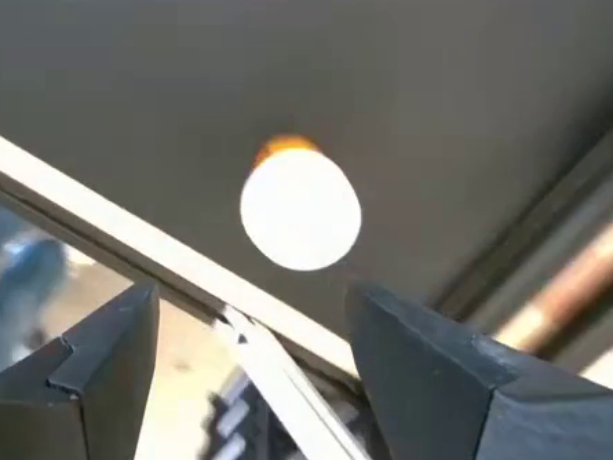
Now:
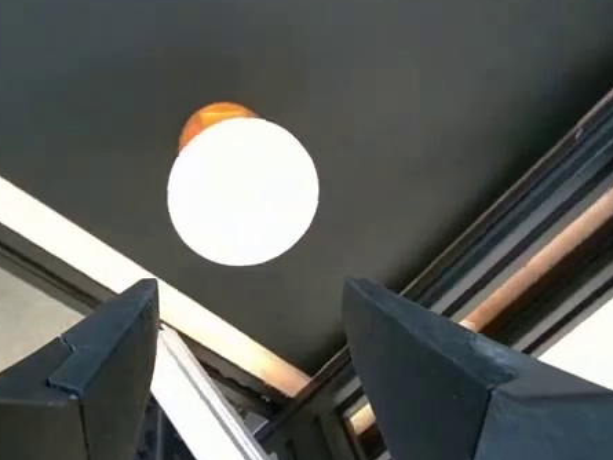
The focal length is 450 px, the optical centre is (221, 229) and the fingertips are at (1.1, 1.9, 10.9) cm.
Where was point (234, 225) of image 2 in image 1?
[297, 236]
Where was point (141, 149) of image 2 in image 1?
[225, 174]
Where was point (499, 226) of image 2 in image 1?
[552, 221]
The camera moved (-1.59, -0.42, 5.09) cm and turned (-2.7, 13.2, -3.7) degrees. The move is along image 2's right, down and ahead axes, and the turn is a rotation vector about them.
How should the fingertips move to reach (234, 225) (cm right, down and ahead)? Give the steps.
Match in image 1: (297, 236)
Lens distortion: small
Without the rotation = (297, 236) rotated by (2.7, -13.2, 3.7) degrees = (193, 216)
Parallax in x = 193 - 234 = -41 px
Pixels from centre = 193 - 221 = -28 px
Depth = (focal length * move right - pixels from centre * move ahead) / parallax = (450 * (-1.59) - (-28) * 5.09) / (-41) = (-715.5 - (-142.52)) / (-41) = -572.98 / (-41) = 14.0 cm
Right of the camera = (x - centre x) * depth / focal length = (234 - 221) * 14.0 / 450 = 0.4 cm
Down from the camera = (y - centre y) * depth / focal length = (225 - 229) * 14.0 / 450 = -0.1 cm
From the fingertips = (right, down, depth) - fingertips = (0.4, -0.1, 14.0) - (1.1, 1.9, 10.9) = (-0.7, -2.0, 3.1) cm
Between the fingers? no
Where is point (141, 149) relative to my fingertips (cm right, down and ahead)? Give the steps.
Match in image 1: (225, 174)
Lens distortion: small, but the shift is too small to rely on once the turn is undone
Depth by eye ≈ 19.4 cm
Right of the camera = (x - centre x) * depth / focal length = (141 - 221) * 19.4 / 450 = -3.4 cm
Down from the camera = (y - centre y) * depth / focal length = (149 - 229) * 19.4 / 450 = -3.4 cm
From the fingertips = (right, down, depth) - fingertips = (-3.4, -3.4, 19.4) - (1.1, 1.9, 10.9) = (-4.5, -5.3, 8.5) cm
Between the fingers? no
